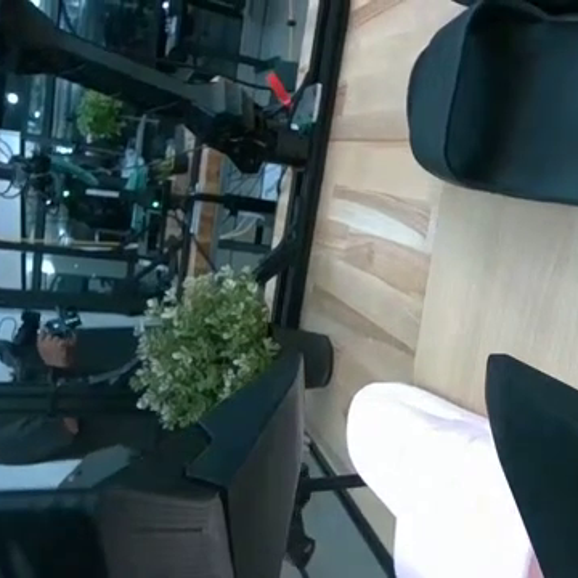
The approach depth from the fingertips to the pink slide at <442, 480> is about 0.10 m.
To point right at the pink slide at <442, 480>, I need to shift 0.03 m right and 0.11 m down.
